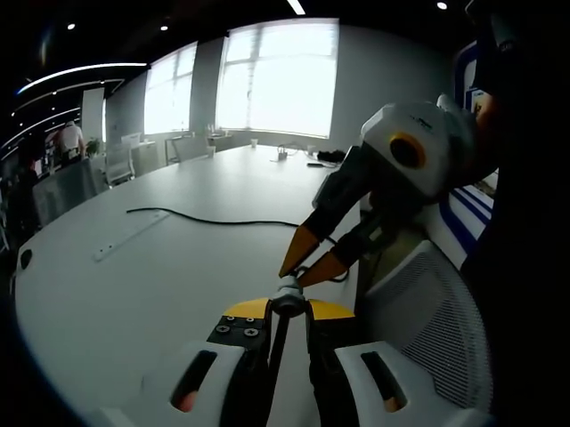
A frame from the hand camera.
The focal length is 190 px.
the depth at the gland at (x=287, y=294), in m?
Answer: 0.112 metres from the camera.
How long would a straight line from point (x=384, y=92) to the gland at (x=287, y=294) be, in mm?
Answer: Estimated: 2498 millimetres.
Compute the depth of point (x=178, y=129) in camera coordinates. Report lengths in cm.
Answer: It's roughly 308.6 centimetres from the lens.
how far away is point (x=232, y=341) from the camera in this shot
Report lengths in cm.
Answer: 6.7 centimetres or so.
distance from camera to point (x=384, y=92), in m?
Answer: Point (x=384, y=92) sits about 1.697 metres away.
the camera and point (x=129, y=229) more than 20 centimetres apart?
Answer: Yes
